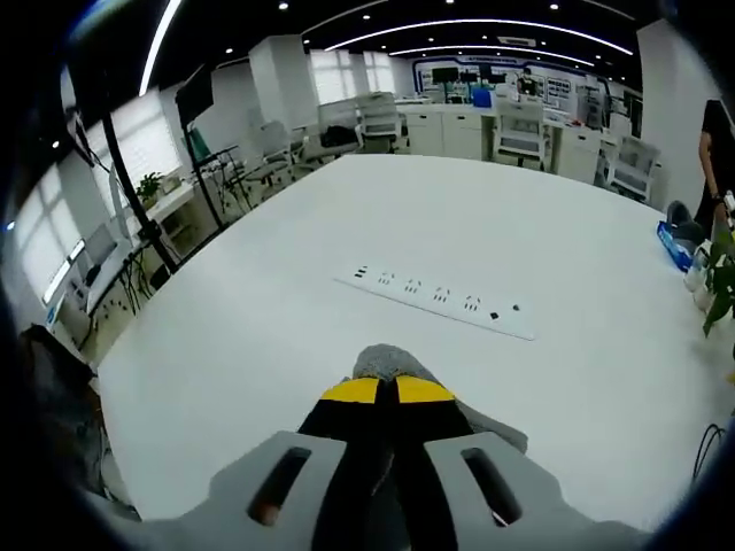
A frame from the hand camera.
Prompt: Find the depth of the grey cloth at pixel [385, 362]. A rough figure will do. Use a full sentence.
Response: Seen from the camera, the grey cloth at pixel [385, 362] lies at a depth of 12 cm.

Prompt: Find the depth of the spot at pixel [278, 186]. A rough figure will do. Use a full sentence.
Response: Seen from the camera, the spot at pixel [278, 186] lies at a depth of 295 cm.

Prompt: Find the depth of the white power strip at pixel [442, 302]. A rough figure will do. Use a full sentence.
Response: Seen from the camera, the white power strip at pixel [442, 302] lies at a depth of 30 cm.

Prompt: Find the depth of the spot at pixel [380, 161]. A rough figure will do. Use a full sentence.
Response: Seen from the camera, the spot at pixel [380, 161] lies at a depth of 79 cm.

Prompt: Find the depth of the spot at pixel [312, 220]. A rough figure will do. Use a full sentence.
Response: Seen from the camera, the spot at pixel [312, 220] lies at a depth of 52 cm.

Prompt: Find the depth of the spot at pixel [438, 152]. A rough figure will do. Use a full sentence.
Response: Seen from the camera, the spot at pixel [438, 152] lies at a depth of 230 cm.

